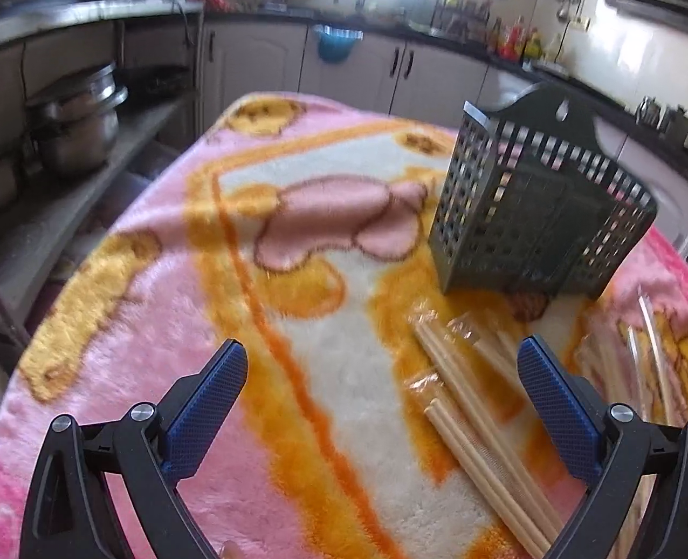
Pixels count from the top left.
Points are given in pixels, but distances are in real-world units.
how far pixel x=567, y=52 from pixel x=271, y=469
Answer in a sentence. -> I get 2.102 meters.
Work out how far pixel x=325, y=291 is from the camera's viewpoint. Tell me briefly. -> Roughly 0.224 meters.
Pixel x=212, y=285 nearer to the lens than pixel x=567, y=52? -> Yes
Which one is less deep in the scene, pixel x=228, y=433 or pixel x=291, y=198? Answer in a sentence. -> Pixel x=228, y=433 is in front.
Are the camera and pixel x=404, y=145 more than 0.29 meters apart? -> Yes
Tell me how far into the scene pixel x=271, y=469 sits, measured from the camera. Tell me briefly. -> Depth: 0.136 meters.
